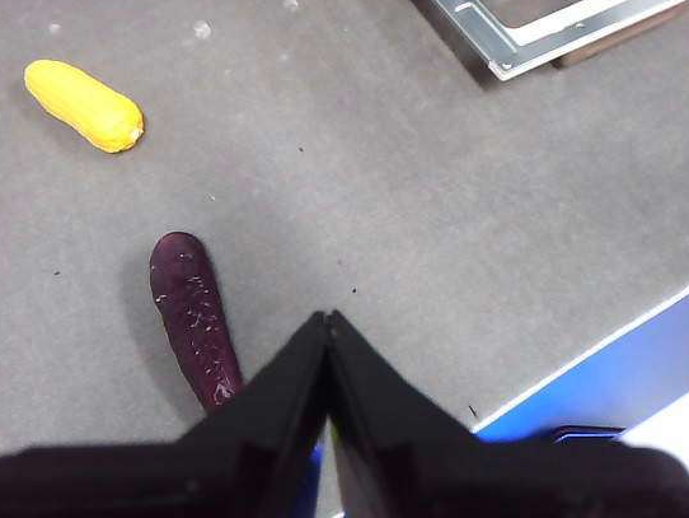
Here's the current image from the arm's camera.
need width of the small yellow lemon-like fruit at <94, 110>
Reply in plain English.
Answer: Probably around 44 mm.
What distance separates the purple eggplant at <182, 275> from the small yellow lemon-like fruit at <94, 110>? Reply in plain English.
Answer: That's roughly 175 mm.
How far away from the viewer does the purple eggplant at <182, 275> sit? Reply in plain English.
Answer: The depth is 405 mm.
